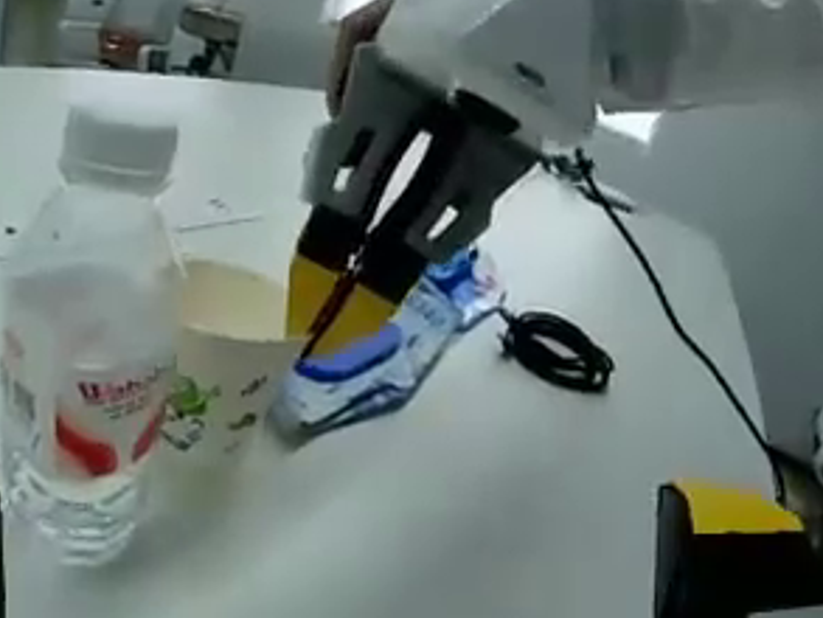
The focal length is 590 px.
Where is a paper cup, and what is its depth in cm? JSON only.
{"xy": [240, 352], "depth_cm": 23.0}
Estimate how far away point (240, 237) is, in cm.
54.5
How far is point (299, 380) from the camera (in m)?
0.358
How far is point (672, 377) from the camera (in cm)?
54.6
